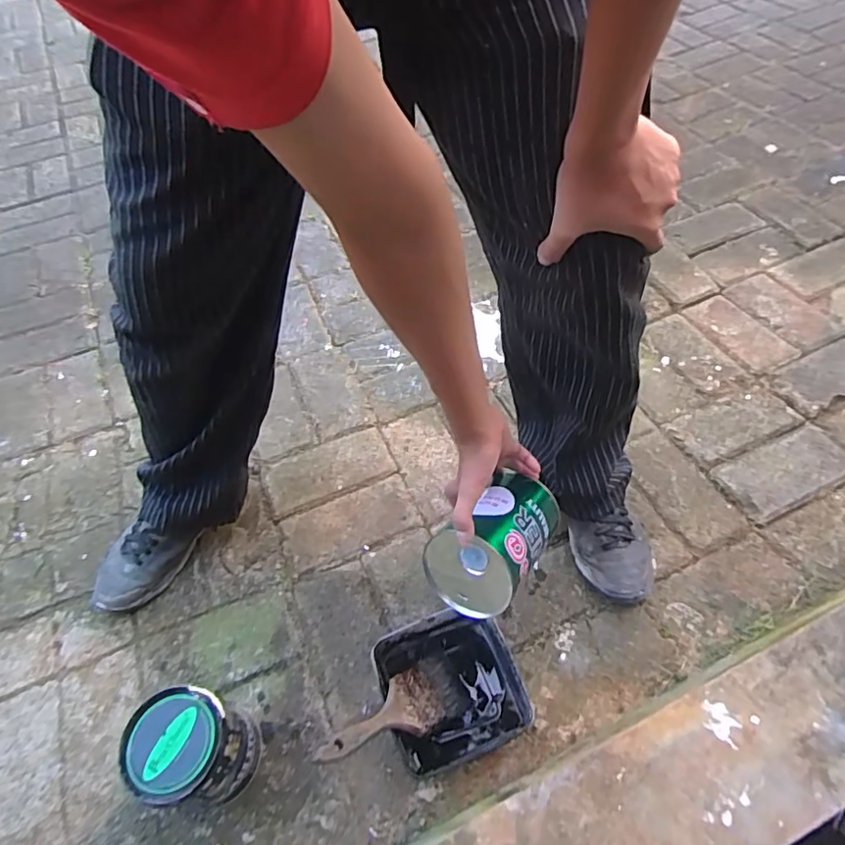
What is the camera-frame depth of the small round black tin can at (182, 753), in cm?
62.6
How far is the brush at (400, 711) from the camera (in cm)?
63.6
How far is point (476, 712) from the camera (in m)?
0.669
